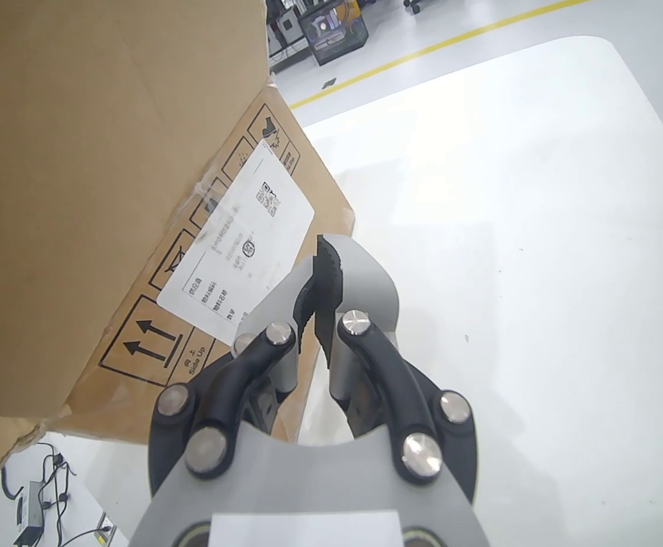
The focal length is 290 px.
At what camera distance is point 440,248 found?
278mm

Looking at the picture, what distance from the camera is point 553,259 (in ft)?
0.772

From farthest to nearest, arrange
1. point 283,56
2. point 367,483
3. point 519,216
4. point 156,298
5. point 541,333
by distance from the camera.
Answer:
point 283,56 > point 519,216 > point 541,333 > point 156,298 > point 367,483

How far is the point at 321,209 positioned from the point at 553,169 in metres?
0.234

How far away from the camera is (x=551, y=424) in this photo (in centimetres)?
17.9

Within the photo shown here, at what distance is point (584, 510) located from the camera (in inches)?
5.99

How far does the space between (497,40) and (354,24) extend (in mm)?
1281

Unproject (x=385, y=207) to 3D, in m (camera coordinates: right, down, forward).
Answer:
(0.061, -0.077, 0.330)

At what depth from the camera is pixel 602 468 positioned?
158mm

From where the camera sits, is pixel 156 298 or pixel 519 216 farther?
pixel 519 216

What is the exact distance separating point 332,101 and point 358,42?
0.964 meters

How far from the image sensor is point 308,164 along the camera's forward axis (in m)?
0.249

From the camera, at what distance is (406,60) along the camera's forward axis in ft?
6.117

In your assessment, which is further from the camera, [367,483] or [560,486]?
[560,486]

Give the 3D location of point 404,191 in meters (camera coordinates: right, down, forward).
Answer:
(0.083, -0.097, 0.332)

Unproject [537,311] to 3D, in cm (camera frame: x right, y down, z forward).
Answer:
(15.8, 2.9, 21.9)

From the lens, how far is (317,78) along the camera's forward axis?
2229 millimetres

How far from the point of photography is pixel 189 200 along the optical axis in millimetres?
151

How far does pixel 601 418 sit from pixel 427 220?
0.206 meters

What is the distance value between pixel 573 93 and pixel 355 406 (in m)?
0.424

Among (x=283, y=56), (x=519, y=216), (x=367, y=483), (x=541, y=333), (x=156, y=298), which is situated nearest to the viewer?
(x=367, y=483)

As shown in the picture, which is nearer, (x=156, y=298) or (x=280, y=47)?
(x=156, y=298)

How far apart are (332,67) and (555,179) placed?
2578 mm
